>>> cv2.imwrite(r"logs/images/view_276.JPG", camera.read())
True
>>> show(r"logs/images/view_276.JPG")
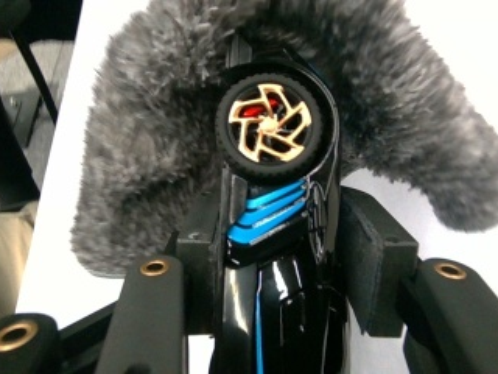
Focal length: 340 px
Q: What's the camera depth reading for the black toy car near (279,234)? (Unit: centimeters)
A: Approximately 7.7 cm.
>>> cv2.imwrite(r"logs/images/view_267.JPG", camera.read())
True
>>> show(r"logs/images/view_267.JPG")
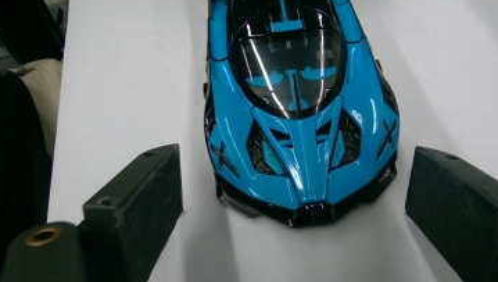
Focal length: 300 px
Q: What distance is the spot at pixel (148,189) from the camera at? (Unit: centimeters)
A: About 7.3 cm from the camera.
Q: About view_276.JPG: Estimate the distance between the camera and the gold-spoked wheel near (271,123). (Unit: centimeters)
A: It's roughly 8.0 cm from the lens.
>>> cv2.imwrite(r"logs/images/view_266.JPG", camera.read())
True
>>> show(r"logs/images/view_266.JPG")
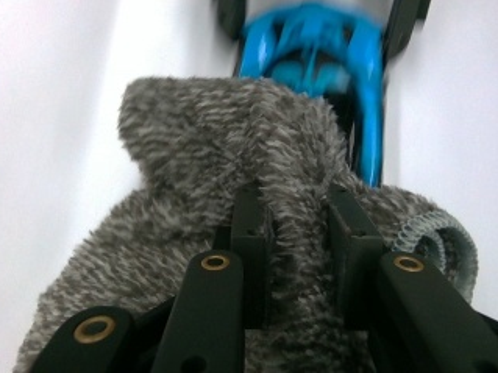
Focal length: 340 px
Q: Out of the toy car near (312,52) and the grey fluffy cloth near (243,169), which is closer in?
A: The grey fluffy cloth is in front.
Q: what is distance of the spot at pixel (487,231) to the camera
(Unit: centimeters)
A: I'd say 14.6 cm.
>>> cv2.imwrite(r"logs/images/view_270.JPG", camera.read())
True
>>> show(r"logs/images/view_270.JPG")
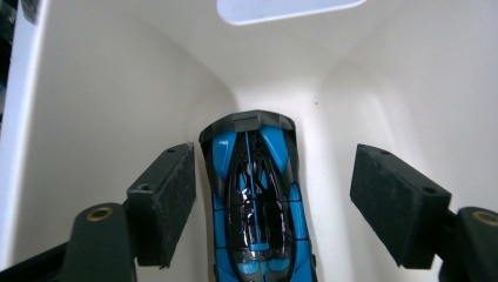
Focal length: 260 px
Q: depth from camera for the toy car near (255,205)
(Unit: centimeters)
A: About 16.6 cm.
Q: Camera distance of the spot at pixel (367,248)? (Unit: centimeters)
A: The spot at pixel (367,248) sits about 18.9 cm away.
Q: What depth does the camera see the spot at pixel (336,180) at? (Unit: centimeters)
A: Roughly 20.6 cm from the viewpoint.
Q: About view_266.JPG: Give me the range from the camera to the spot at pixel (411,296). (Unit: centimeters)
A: About 6.0 cm.
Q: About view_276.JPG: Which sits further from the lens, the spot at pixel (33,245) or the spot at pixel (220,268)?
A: The spot at pixel (33,245) is the farther one.
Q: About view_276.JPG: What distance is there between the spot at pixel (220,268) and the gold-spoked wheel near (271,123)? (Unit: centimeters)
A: Just about 3.5 cm.
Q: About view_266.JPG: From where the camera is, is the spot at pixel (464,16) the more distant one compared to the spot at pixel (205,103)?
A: Yes.
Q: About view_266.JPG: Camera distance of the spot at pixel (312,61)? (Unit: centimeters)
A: 14.7 cm from the camera.
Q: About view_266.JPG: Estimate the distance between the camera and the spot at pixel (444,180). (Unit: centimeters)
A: It's about 15.3 cm away.
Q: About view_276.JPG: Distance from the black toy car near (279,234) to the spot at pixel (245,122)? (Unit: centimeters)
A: It comes to 2.7 cm.
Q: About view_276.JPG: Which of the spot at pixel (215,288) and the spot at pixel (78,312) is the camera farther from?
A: The spot at pixel (78,312) is the farther one.
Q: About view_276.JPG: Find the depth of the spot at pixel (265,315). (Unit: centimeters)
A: 7.5 cm.
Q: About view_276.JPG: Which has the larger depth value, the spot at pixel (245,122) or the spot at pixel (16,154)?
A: Farther: the spot at pixel (16,154)
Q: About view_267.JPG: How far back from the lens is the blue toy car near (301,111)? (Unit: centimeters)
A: I'd say 10.3 cm.
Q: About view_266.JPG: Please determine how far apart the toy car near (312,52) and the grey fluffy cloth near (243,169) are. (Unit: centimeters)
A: I get 7.6 cm.
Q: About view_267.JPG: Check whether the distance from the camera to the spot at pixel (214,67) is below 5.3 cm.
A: No.
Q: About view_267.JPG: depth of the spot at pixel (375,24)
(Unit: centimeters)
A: Approximately 15.3 cm.
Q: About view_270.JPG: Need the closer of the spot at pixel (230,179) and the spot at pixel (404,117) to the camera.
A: The spot at pixel (230,179), I think.
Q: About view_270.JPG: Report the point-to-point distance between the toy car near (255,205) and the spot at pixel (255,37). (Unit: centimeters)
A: Around 10.8 cm, point to point.
